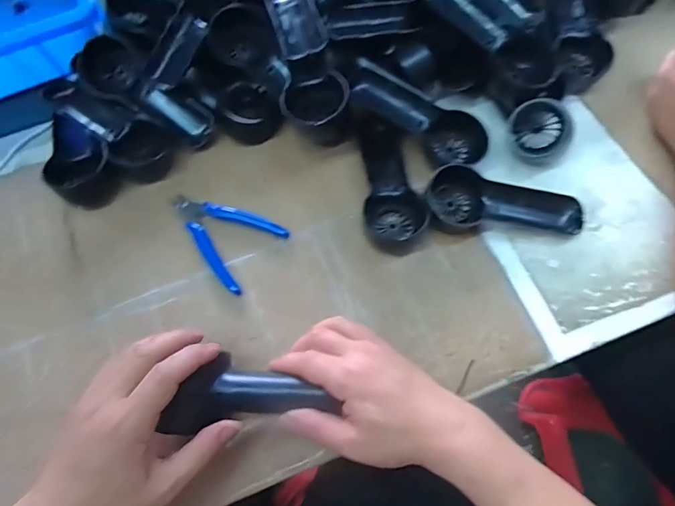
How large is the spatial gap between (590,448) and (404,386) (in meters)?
0.972

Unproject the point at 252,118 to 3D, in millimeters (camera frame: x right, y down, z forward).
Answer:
(-90, -141, 457)

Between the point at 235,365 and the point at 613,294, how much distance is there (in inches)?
13.90

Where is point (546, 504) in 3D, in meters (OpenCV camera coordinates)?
(0.138, 0.166, 0.287)

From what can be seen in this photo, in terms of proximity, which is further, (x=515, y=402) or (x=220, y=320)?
(x=515, y=402)

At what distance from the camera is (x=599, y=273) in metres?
0.409

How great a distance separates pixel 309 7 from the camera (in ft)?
1.408

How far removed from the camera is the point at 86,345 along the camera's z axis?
0.416m

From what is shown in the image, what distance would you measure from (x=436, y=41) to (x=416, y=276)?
235 millimetres

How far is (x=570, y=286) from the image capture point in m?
0.407

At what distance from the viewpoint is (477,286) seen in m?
0.410

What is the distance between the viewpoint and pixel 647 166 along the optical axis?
1.456 ft

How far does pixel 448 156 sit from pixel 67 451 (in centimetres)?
40.5

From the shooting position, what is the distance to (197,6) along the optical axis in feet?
1.504

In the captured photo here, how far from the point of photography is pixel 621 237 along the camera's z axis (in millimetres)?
419

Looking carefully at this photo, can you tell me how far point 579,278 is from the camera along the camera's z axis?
409 millimetres

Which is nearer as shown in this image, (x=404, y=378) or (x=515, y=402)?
(x=404, y=378)

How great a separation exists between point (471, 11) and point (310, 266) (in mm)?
299

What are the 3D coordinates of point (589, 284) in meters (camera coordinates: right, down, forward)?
(0.235, 0.030, 0.407)

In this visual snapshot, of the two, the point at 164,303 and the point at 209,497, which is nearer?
the point at 209,497

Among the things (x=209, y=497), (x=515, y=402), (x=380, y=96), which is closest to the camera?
(x=209, y=497)

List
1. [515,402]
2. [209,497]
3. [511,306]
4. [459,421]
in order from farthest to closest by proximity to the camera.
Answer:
[515,402] > [511,306] > [209,497] > [459,421]

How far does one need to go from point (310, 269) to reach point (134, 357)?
17.2cm
